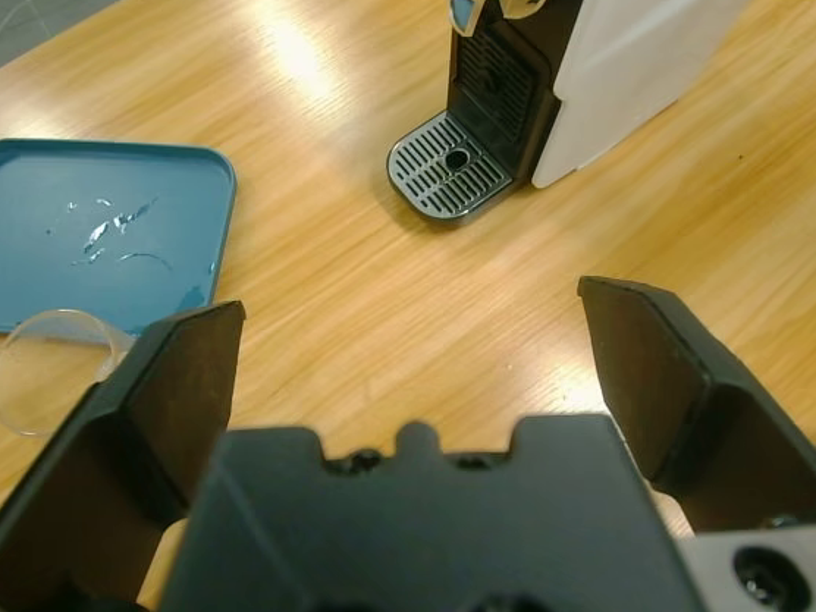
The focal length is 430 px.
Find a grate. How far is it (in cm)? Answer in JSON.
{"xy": [441, 168], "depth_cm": 33.9}
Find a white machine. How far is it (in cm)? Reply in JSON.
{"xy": [574, 46], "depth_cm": 21.8}
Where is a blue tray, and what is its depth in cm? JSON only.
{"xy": [104, 229], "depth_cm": 35.2}
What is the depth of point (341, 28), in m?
0.41
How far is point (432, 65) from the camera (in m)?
0.40
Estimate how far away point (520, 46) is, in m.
0.24
